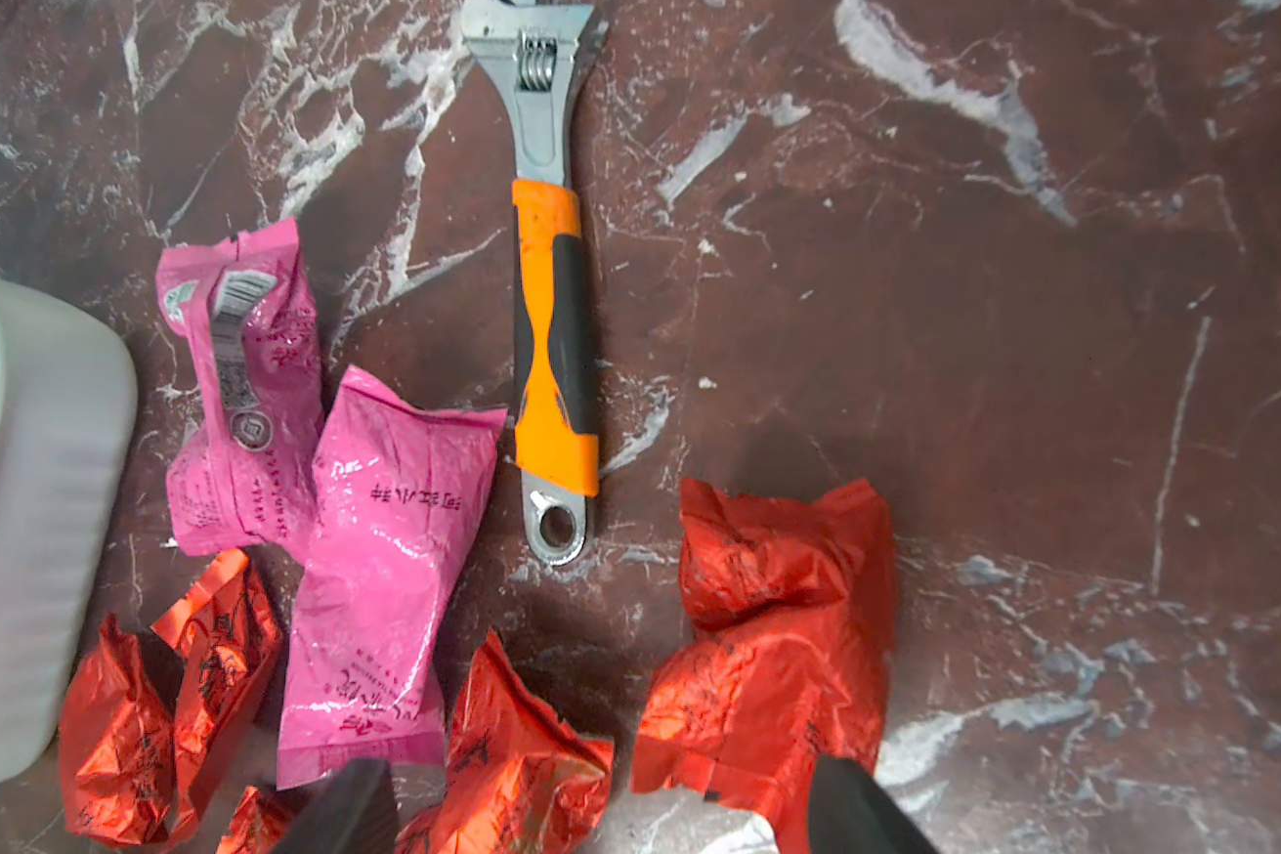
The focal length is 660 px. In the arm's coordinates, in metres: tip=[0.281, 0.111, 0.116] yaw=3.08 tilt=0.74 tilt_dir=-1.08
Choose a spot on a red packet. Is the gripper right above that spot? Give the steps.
Red packet: pixel (772, 695)
Spot straight below the gripper: (728, 683)
Offset right in the picture ≈ 0.010 m
Offset up in the picture ≈ -0.001 m
Picture right, in the arm's axes = (cos(yaw), sin(yaw)) = (cos(3.08), sin(3.08)) = (-0.998, 0.062)
Picture up, in the arm's axes = (-sin(yaw), cos(yaw)) = (-0.062, -0.998)
Move = offset right · picture right + offset up · picture up = 0.010 · (-0.998, 0.062) + (-0.001) · (-0.062, -0.998) = (-0.010, 0.002) m
Target = tip + move = (0.281, 0.111) + (-0.010, 0.002) = (0.271, 0.113) m
Distance to move = √((-0.010)² + 0.002²) = 0.010 m
Lined up (within 0.02 m)? 0.010 < 0.02, so yes
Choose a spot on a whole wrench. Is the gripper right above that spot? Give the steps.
Whole wrench: pixel (518, 35)
Spot straight below the gripper: (728, 683)
Offset right in the picture ≈ -0.072 m
Offset up in the picture ≈ 0.190 m
Picture right, in the arm's axes = (cos(yaw), sin(yaw)) = (cos(3.08), sin(3.08)) = (-0.998, 0.062)
Picture up, in the arm's axes = (-sin(yaw), cos(yaw)) = (-0.062, -0.998)
Move = offset right · picture right + offset up · picture up = -0.072 · (-0.998, 0.062) + 0.190 · (-0.062, -0.998) = (0.060, -0.194) m
Target = tip + move = (0.281, 0.111) + (0.060, -0.194) = (0.341, -0.083) m
Distance to move = √(0.060² + (-0.194)²) = 0.203 m
Lined up (within 0.02 m)? 0.203 ≥ 0.02, so no
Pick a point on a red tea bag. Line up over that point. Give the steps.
Red tea bag: pixel (114, 719)
Spot straight below the gripper: (728, 683)
Offset right in the picture ≈ -0.262 m
Offset up in the picture ≈ -0.042 m
Picture right, in the arm's axes = (cos(yaw), sin(yaw)) = (cos(3.08), sin(3.08)) = (-0.998, 0.062)
Picture up, in the arm's axes = (-sin(yaw), cos(yaw)) = (-0.062, -0.998)
Move = offset right · picture right + offset up · picture up = -0.262 · (-0.998, 0.062) + (-0.042) · (-0.062, -0.998) = (0.264, 0.026) m
Target = tip + move = (0.281, 0.111) + (0.264, 0.026) = (0.545, 0.137) m
Distance to move = √(0.264² + 0.026²) = 0.265 m
Already lined up (within 0.02 m)? 0.265 ≥ 0.02, so no
